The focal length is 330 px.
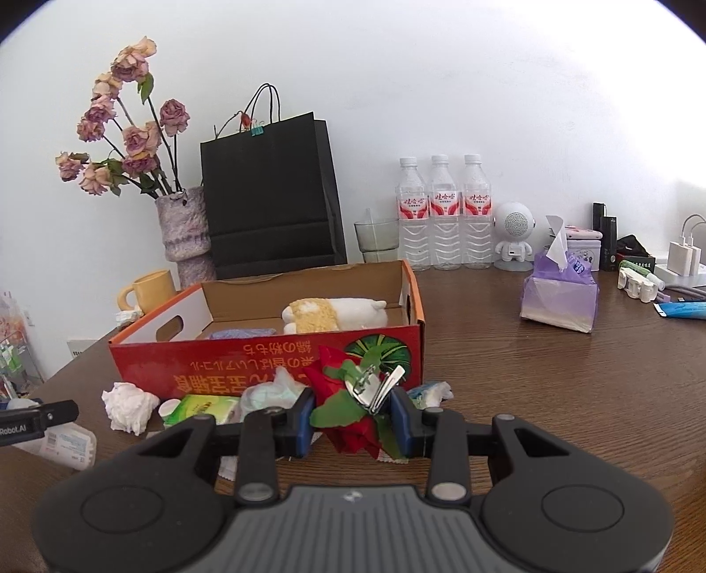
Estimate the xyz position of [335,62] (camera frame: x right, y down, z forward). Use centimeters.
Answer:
(-3.9, -53.2, 53.0)

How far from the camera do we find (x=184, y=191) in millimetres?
578

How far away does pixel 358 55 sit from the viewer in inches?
20.32

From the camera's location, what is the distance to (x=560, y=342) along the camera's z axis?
33.0 centimetres

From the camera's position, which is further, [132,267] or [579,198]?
[132,267]

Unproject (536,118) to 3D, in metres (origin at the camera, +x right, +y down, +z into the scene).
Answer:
(0.382, -0.418, 0.514)

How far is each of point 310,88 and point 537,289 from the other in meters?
0.582

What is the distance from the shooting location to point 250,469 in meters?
0.063

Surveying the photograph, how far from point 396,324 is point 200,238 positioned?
0.465 m

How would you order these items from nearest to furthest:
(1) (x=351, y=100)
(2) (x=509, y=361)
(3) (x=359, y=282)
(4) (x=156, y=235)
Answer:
(2) (x=509, y=361) → (3) (x=359, y=282) → (1) (x=351, y=100) → (4) (x=156, y=235)

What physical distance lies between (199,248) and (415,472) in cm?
61.7

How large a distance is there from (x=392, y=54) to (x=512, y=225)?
428 millimetres

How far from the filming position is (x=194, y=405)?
274mm

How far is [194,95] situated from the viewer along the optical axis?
0.583 metres

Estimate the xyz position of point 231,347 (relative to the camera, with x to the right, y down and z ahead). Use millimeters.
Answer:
(-105, 25, 266)

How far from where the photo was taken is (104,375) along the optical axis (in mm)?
389

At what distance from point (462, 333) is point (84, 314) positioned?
1.259 m

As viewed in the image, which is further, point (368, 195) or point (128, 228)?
point (128, 228)

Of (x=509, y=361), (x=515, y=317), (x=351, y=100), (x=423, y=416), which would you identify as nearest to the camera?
(x=423, y=416)

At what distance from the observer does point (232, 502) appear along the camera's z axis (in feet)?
0.173

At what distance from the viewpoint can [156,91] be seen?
580mm

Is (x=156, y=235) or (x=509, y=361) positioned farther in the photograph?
(x=156, y=235)

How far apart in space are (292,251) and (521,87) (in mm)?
595
